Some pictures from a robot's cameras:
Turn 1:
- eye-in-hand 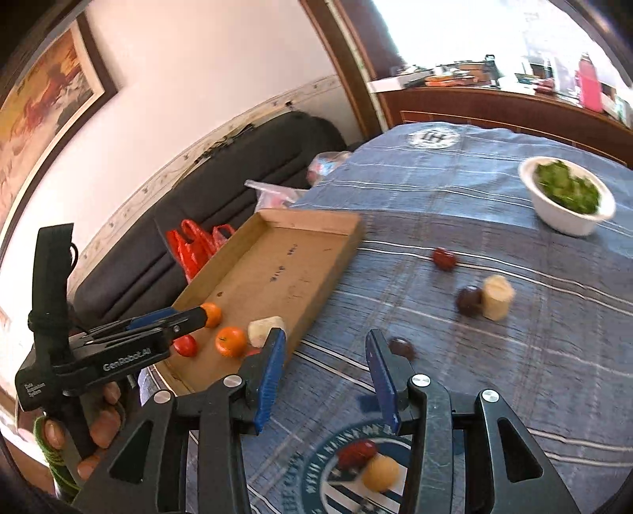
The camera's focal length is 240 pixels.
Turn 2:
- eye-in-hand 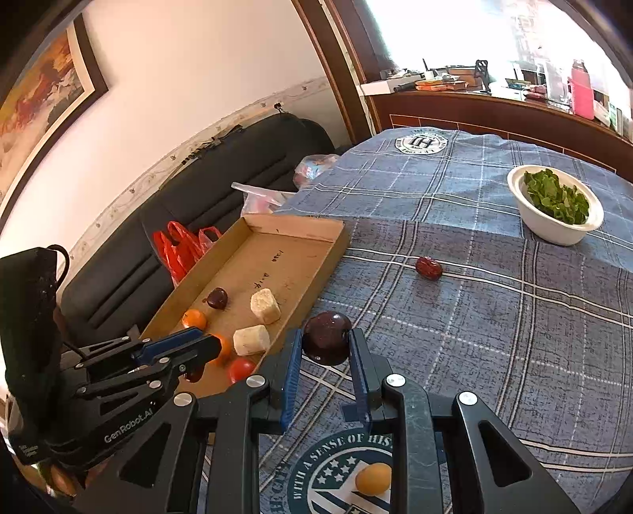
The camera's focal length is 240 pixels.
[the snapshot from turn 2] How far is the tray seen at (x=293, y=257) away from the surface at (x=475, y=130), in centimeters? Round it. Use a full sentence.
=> Measured in 3D, the distance from the tray seen at (x=293, y=257) to the surface at (x=475, y=130) is 76 centimetres.
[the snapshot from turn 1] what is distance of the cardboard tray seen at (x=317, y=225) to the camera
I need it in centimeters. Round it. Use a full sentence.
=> Along the camera's viewing axis, the cardboard tray seen at (x=317, y=225) is 36 centimetres out.
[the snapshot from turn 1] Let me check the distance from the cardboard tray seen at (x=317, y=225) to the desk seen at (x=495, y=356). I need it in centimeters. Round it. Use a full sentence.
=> The 3D distance between the cardboard tray seen at (x=317, y=225) and the desk seen at (x=495, y=356) comes to 29 centimetres.
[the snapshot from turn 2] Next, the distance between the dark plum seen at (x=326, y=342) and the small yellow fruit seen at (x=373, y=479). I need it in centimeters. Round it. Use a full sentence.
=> The actual distance between the dark plum seen at (x=326, y=342) and the small yellow fruit seen at (x=373, y=479) is close to 11 centimetres.
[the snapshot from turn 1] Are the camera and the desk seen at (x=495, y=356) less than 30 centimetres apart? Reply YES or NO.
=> YES
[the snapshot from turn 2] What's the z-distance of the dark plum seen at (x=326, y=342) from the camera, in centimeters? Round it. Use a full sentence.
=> The dark plum seen at (x=326, y=342) sits 12 centimetres from the camera.
